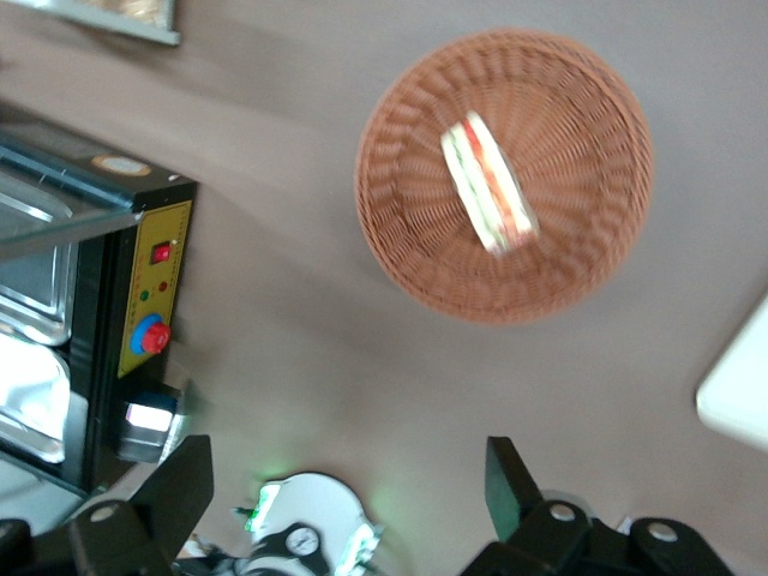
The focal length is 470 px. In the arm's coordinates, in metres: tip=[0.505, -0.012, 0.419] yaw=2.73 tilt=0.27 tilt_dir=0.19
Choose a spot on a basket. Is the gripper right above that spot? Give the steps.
Basket: pixel (576, 257)
Going straight down, the gripper lands at: (451, 231)
Offset right in the picture ≈ 0.137 m
Offset up in the picture ≈ -0.022 m
Picture right, in the arm's axes = (cos(yaw), sin(yaw)) = (cos(2.73), sin(2.73)) = (-0.916, 0.400)
Picture up, in the arm's axes = (-sin(yaw), cos(yaw)) = (-0.400, -0.916)
Move = offset right × picture right + offset up × picture up = 0.137 × (-0.916, 0.400) + (-0.022) × (-0.400, -0.916) = (-0.117, 0.075) m
Target = tip + move = (0.505, -0.012) + (-0.117, 0.075) = (0.388, 0.063) m
Distance to move = √((-0.117)² + 0.075²) = 0.139 m
Lined up (within 0.02 m)? 0.139 ≥ 0.02, so no
